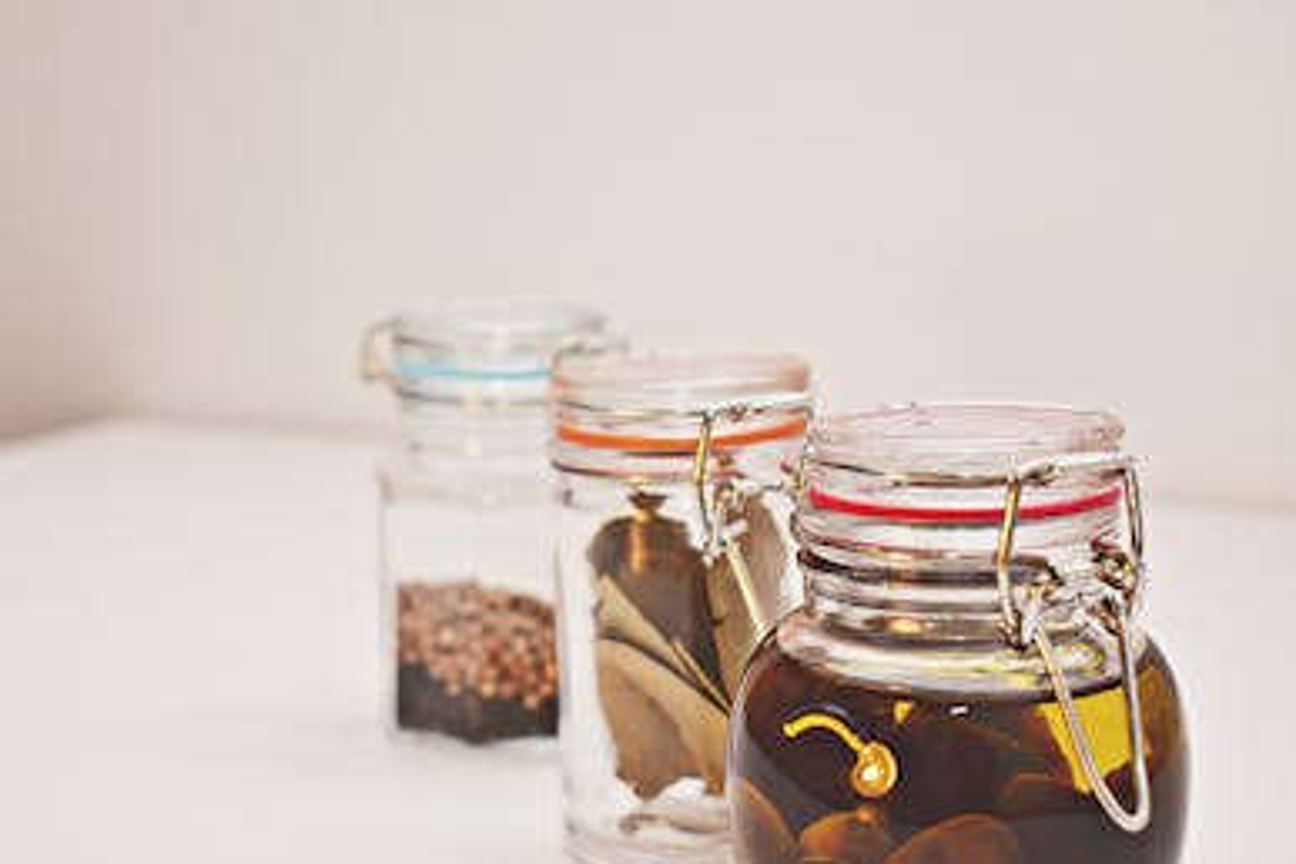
the glass jar at (959, 735) depth ... 57 cm
the metal clasp at (1100, 611) camera depth ... 59 cm
camera depth of the orange rubber gasket at (681, 443) ... 67 cm
the red rubber gasket at (962, 510) z distance from camera ... 58 cm
the point at (159, 691) depth (from camera) ... 84 cm
the metal clasp at (1100, 611) to the red rubber gasket at (962, 510) straight line ... 3 cm
